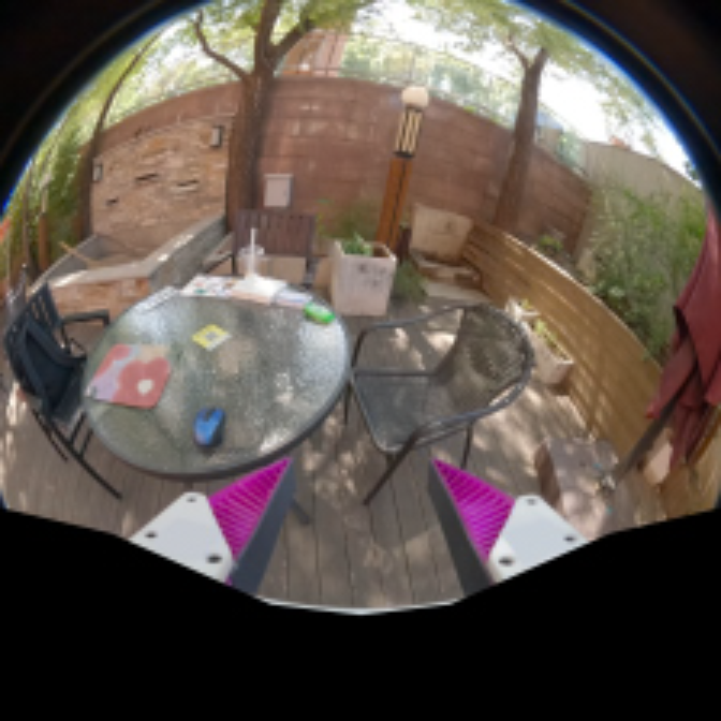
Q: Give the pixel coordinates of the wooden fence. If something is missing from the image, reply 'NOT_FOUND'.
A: (580, 323)
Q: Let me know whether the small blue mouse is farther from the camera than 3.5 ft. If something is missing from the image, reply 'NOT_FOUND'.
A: no
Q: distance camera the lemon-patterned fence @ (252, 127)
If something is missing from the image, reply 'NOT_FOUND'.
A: NOT_FOUND
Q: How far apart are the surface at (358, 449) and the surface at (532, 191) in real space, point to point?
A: roughly 15 ft
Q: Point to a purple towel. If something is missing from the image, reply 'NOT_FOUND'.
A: NOT_FOUND
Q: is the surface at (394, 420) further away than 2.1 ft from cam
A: yes
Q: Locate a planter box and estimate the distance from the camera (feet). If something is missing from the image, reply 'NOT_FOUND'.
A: (362, 275), 7 ft
